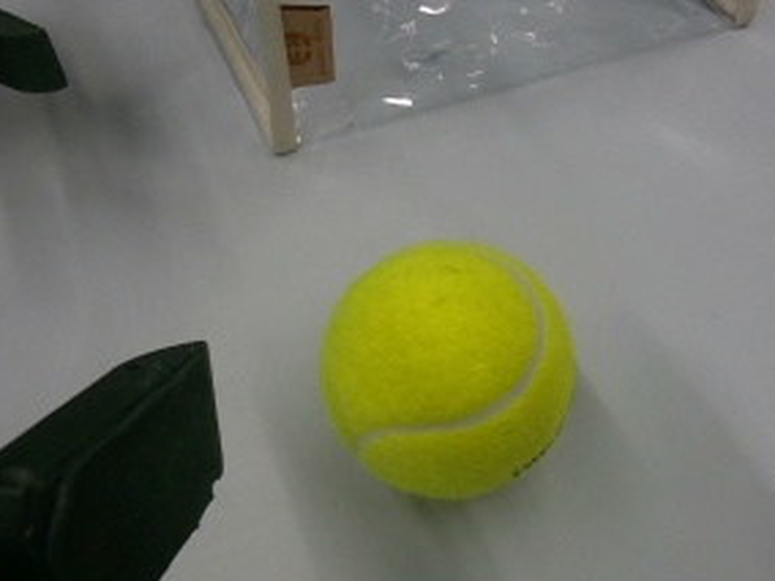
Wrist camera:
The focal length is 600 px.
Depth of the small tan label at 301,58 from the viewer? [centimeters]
21.9 centimeters

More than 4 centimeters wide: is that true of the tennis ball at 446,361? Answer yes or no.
yes

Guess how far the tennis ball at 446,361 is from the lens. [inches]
5.0 inches

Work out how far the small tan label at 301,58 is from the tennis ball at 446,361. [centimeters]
15.2 centimeters

